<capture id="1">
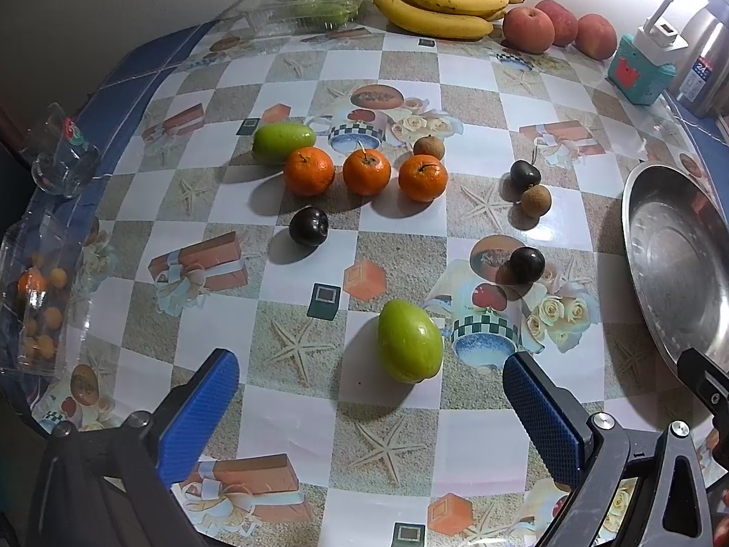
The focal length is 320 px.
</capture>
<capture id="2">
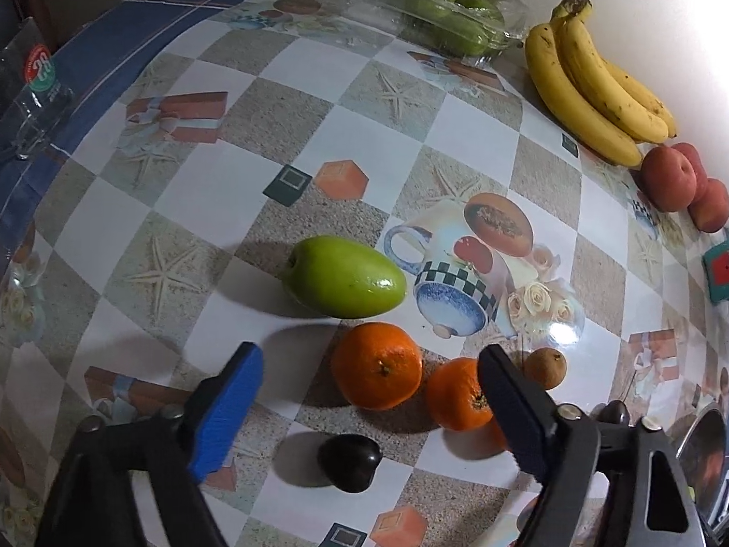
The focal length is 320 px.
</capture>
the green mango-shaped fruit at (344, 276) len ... 5.4 centimeters
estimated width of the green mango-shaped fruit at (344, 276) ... 3.5 centimeters
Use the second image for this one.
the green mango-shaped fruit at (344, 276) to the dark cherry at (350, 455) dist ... 7.9 centimeters
